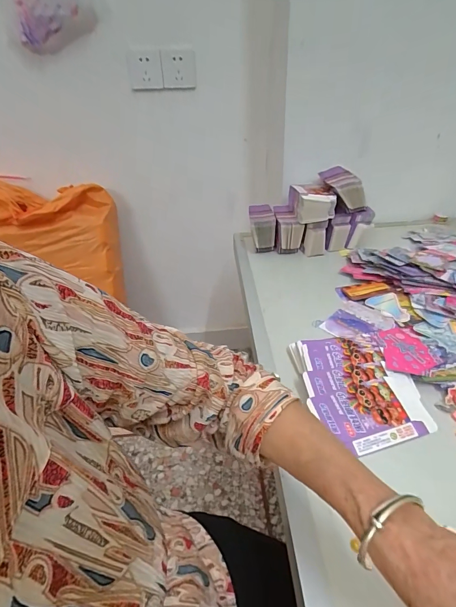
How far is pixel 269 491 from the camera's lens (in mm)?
1003

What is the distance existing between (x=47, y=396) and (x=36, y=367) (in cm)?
2.0

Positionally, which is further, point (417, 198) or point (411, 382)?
point (417, 198)

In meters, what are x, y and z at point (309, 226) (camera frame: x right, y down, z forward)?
(0.188, -0.179, 0.778)

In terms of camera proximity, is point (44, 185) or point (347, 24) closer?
point (347, 24)

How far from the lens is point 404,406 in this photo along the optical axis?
44.7 centimetres

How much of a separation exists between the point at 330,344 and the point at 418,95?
62.7 centimetres

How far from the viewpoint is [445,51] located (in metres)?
0.64

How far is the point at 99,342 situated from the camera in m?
0.22

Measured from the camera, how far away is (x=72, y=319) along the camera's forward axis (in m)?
0.21

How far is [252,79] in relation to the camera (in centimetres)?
73.3

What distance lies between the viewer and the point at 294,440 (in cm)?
27.3

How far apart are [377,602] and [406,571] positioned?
0.526ft

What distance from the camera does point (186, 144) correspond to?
1.07 metres

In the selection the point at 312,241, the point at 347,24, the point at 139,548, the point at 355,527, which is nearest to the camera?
the point at 355,527

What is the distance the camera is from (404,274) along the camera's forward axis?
653mm

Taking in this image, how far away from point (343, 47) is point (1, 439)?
24.32 inches

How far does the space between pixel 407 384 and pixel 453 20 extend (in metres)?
0.62

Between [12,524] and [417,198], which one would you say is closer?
[12,524]

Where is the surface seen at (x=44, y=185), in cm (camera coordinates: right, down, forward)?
(-52.9, -34.2, 97.3)

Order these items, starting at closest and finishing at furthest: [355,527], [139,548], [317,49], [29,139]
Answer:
[355,527], [139,548], [317,49], [29,139]

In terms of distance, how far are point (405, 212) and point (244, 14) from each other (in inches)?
36.80

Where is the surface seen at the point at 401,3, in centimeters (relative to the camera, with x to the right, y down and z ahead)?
(20.7, -35.7, 40.0)
